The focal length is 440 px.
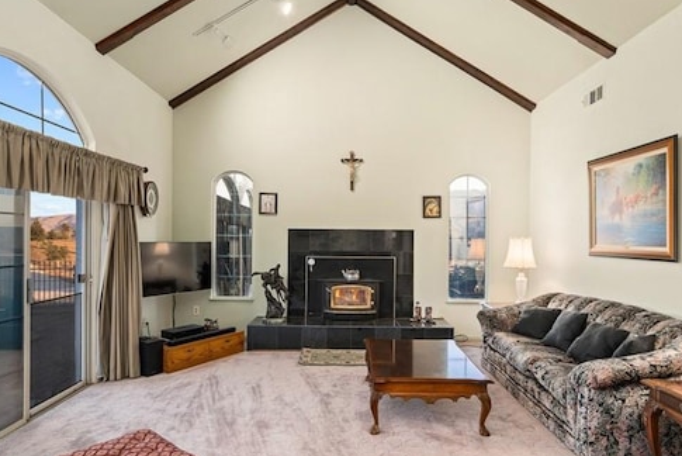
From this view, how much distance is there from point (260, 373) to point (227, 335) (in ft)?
3.02

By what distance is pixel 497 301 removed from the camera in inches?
243

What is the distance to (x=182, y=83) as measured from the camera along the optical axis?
5885 mm

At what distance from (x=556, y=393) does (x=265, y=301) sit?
160 inches

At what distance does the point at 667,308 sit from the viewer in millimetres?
3531

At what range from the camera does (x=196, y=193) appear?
6.33 meters

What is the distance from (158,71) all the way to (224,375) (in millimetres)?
3632

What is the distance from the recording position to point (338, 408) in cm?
383

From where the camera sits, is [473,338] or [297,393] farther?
[473,338]

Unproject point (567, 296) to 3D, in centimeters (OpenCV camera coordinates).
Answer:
(250, 75, 479)

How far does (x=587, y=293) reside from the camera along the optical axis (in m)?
4.69

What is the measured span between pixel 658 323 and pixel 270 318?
431cm

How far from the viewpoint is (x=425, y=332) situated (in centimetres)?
567

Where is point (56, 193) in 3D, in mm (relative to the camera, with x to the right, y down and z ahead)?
(-2326, -286, 3666)

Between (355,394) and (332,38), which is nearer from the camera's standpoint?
(355,394)

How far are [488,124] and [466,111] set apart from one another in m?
0.37

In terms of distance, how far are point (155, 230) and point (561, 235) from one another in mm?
5130

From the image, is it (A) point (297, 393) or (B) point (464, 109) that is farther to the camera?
(B) point (464, 109)

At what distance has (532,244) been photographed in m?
5.97

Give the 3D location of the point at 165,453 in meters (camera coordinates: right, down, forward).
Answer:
(-0.90, 1.16, 2.32)

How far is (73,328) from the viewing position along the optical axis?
4.42 m
